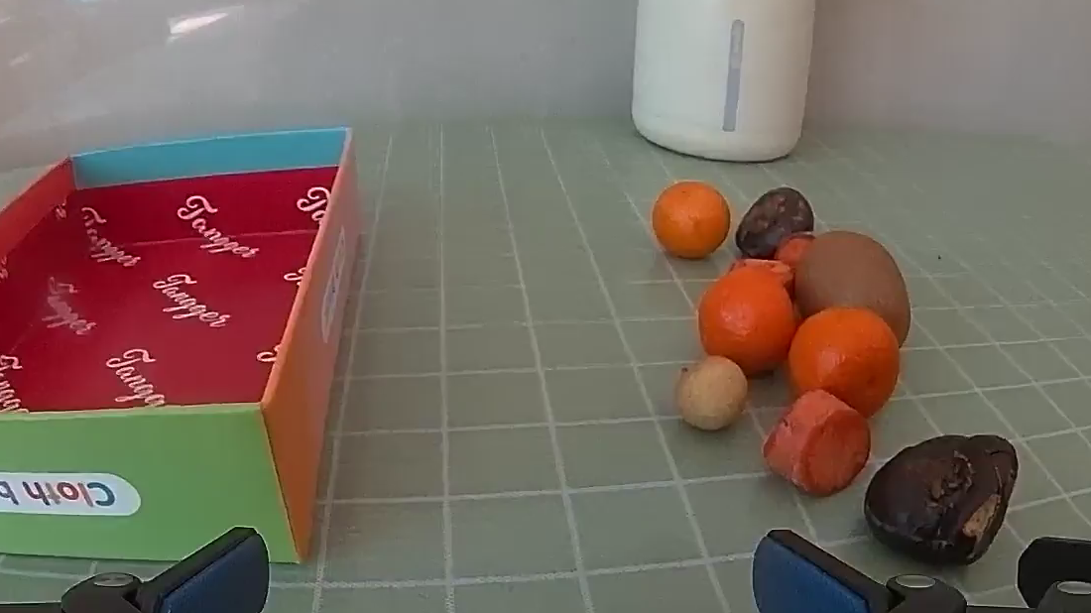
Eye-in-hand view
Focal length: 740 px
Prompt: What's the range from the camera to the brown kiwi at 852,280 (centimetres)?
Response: 27.2

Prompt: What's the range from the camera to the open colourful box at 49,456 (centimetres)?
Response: 16.9

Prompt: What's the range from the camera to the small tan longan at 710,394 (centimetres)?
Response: 24.3

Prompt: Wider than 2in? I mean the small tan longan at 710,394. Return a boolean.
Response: False

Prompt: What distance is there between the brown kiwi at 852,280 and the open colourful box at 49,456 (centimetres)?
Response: 28.4

